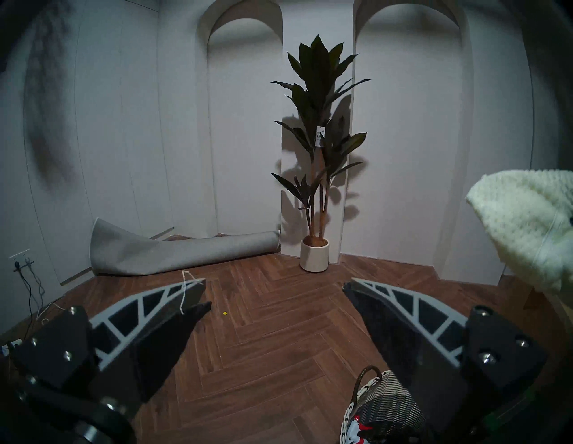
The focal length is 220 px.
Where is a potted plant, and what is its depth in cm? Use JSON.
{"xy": [319, 67], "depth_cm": 112.0}
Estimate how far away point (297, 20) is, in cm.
131.7
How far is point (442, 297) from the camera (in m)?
1.299
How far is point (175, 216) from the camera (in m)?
2.251
